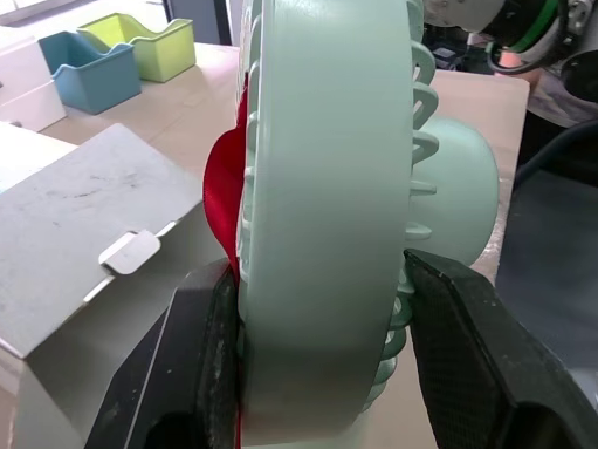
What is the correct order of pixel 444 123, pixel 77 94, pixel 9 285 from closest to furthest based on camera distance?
pixel 444 123 → pixel 9 285 → pixel 77 94

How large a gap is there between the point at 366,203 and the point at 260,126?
2.0cm

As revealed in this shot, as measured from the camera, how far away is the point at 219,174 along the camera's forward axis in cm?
9.0

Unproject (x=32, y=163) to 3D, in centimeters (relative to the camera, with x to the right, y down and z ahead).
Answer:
(-20.0, -4.6, 34.2)

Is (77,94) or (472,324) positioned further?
(77,94)

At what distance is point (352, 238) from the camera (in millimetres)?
70

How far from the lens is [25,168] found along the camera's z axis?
0.336 m

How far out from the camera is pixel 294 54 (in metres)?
0.071

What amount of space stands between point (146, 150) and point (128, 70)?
1.194 feet

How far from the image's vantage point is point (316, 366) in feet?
0.249

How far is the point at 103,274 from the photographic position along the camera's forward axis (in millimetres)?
244

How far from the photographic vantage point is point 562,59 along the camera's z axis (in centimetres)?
33.6

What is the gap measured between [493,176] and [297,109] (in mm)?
67

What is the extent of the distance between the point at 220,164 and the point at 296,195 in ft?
0.091

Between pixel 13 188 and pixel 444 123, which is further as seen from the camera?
pixel 13 188

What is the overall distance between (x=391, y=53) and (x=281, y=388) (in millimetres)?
58

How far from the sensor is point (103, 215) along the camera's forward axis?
267 millimetres

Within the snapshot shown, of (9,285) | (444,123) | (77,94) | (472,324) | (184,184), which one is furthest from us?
(77,94)

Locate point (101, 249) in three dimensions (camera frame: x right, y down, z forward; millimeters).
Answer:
(-110, 14, 254)

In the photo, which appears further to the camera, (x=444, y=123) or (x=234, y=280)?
(x=444, y=123)

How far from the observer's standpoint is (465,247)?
0.112 metres

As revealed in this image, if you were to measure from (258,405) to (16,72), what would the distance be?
1.905ft

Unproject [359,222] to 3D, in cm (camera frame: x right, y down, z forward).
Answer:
(0.9, 0.0, 7.0)
